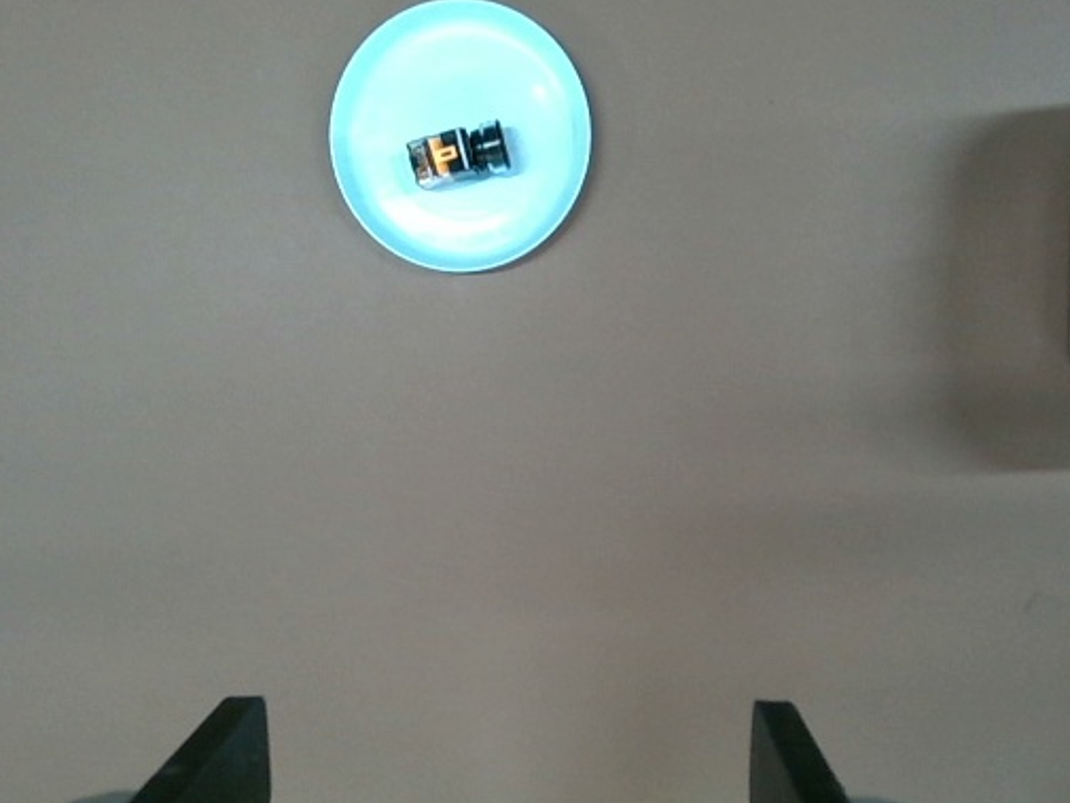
The light blue plate located at (450, 64) has a width of 183 millimetres.
The z-distance from the camera to the light blue plate located at (450, 64) is 578 millimetres.
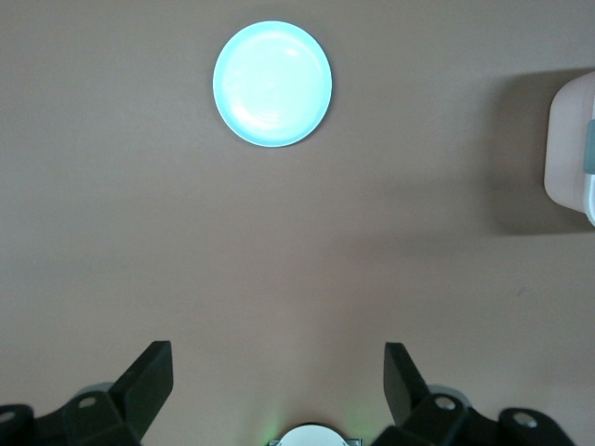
The z-distance from the camera to the light blue plate is 565 millimetres.
